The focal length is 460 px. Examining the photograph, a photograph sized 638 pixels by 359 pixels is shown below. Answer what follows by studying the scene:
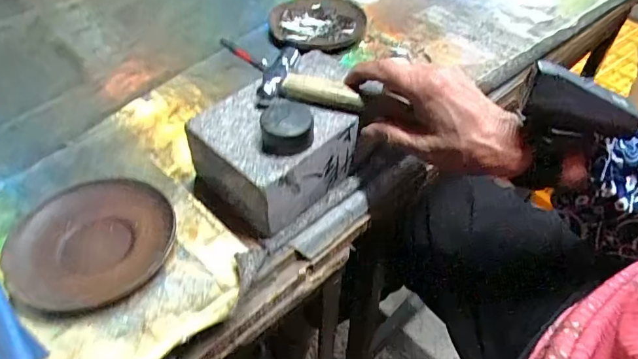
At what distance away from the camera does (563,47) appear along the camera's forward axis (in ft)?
1.796

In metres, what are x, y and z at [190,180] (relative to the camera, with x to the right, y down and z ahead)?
(-0.109, 0.001, 0.396)

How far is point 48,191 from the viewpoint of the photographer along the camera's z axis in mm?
403

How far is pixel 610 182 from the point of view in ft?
0.989

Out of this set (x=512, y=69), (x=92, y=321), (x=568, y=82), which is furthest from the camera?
(x=512, y=69)

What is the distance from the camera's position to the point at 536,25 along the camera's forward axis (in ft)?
1.927

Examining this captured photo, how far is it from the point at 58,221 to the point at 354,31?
1.216ft

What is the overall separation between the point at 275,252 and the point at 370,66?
0.156 metres

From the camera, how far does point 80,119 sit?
0.462 metres

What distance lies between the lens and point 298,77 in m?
0.367

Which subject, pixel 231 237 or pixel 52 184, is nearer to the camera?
pixel 231 237

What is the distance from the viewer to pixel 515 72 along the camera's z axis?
504mm

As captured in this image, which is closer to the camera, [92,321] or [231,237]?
[92,321]

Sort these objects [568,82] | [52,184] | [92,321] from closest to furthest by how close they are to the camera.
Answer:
[568,82] → [92,321] → [52,184]

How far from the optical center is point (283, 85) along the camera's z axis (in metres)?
0.372

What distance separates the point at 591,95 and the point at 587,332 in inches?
5.65

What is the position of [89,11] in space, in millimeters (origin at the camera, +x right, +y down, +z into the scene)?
(-275, -202, 573)

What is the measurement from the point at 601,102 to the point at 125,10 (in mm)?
538

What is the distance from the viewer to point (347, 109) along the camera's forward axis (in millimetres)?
364

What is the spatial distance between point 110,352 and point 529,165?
0.995ft

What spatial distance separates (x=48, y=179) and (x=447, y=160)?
0.337m

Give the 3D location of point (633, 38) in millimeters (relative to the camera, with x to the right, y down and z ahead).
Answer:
(806, -361, 1158)
